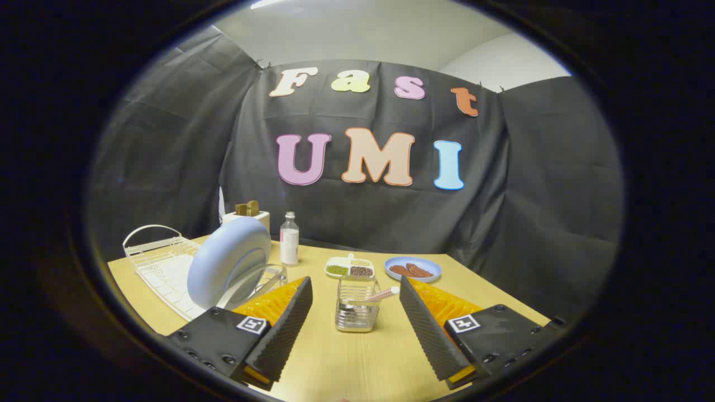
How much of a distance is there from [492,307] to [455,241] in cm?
95.8

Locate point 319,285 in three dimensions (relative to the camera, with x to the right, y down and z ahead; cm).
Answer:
(-11.5, 24.0, 45.2)

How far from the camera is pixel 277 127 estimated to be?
87.4 centimetres

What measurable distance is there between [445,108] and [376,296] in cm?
117.9

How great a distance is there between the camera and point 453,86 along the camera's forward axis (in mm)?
857

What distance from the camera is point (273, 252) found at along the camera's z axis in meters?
0.638

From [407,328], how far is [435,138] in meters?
1.011

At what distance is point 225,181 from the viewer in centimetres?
88.7

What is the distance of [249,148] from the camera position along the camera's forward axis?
87.1 cm

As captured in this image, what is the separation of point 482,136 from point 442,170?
42.2cm

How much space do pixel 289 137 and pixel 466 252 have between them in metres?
1.242

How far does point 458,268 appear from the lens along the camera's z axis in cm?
60.5

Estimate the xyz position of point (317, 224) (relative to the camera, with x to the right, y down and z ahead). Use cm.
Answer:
(-23.6, 9.5, 94.8)

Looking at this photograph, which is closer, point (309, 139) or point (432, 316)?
point (432, 316)

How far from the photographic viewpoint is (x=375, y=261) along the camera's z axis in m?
0.683

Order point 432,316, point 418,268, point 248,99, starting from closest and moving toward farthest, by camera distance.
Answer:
point 432,316
point 418,268
point 248,99

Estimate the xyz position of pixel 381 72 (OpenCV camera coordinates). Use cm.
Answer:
(13.3, -102.4, 86.3)

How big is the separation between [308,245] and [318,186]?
37.4 centimetres

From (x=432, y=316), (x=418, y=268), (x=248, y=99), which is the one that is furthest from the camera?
(x=248, y=99)

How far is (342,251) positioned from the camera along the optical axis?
78.0 cm

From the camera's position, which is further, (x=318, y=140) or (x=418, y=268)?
(x=318, y=140)

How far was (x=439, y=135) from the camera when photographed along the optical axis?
902 millimetres
